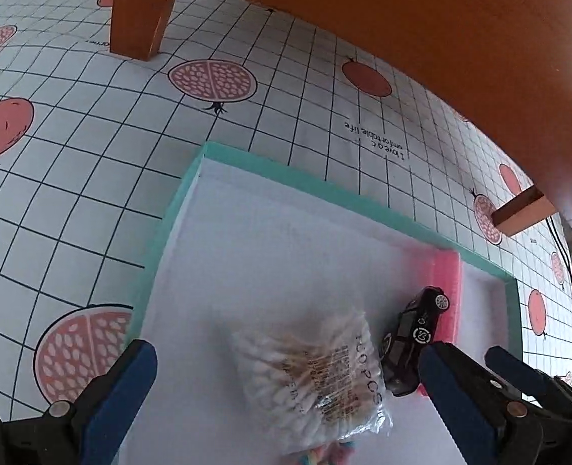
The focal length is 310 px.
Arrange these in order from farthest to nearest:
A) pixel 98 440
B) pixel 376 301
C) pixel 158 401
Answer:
pixel 376 301 > pixel 158 401 > pixel 98 440

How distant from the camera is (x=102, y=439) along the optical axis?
0.182ft

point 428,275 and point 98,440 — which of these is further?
point 428,275

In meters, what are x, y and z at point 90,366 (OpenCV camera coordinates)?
(-0.089, 0.059, 0.111)

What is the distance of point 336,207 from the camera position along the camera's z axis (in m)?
0.206

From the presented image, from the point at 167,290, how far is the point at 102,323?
0.036 m

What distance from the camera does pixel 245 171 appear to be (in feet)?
0.605

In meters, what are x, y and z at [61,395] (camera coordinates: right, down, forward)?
(-0.101, 0.071, 0.098)

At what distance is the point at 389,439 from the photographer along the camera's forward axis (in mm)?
152

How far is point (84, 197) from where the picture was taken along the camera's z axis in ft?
0.453

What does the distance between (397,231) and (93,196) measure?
0.200 meters

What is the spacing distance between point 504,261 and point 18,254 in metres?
0.430

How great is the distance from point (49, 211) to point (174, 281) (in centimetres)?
7.8

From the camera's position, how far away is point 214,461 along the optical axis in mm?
115

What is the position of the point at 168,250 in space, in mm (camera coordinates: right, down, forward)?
(-59, 9, 147)

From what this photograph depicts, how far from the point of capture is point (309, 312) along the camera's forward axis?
0.168 metres

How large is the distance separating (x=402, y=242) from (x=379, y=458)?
15.1 centimetres

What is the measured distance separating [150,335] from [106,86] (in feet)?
0.543

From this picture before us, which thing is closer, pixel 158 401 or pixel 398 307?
pixel 158 401

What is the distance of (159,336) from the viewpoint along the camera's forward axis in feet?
0.430

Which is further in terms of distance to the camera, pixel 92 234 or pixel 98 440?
pixel 92 234

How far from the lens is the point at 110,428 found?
0.061m

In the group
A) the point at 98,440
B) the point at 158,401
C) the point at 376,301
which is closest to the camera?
the point at 98,440
